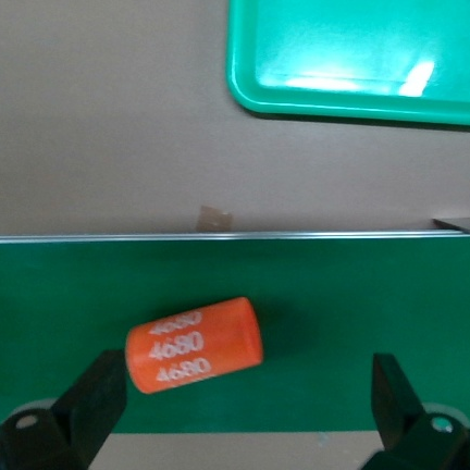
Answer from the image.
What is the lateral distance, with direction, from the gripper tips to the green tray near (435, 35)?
right: 142 mm
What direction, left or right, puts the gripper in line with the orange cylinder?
left
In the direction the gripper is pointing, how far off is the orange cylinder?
90 mm
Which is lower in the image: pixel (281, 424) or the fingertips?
pixel (281, 424)
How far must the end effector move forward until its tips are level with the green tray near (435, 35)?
205 mm
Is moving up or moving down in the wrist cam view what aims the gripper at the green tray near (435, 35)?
up
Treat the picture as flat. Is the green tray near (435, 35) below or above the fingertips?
above
